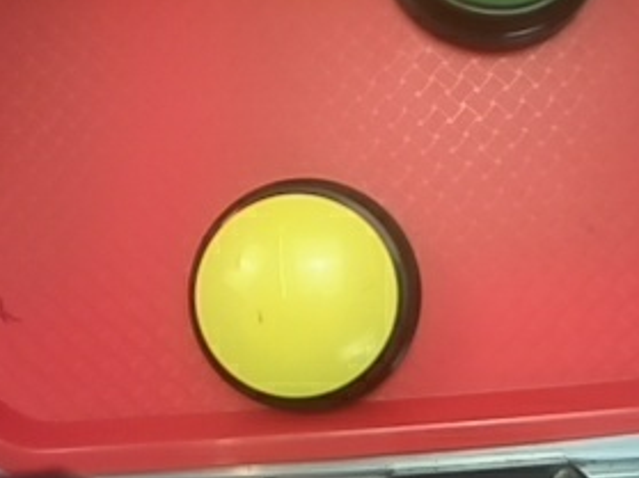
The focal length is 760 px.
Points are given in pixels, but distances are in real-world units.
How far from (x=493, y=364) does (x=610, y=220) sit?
7.7 centimetres

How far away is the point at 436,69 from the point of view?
316 millimetres

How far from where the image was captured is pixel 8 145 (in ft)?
1.101

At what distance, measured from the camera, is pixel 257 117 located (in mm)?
323

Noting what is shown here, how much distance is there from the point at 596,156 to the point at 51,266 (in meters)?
0.232

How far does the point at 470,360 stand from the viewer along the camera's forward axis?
30.3 centimetres

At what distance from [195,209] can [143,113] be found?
0.155 feet

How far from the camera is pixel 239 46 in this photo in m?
0.327

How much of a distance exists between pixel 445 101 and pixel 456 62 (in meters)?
0.018

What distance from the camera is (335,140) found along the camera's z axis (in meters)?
0.319

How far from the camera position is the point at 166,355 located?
0.319m

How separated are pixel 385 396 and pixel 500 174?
10.3 cm

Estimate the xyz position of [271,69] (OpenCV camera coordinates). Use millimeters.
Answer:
(-21, -72, 324)

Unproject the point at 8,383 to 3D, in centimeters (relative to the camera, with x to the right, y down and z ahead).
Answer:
(-13.0, 6.0, 32.8)

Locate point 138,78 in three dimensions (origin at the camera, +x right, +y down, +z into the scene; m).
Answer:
(-0.077, -0.068, 0.331)

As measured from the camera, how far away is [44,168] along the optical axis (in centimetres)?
33.3

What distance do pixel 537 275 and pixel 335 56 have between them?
0.410 feet

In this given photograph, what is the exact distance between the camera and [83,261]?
327mm
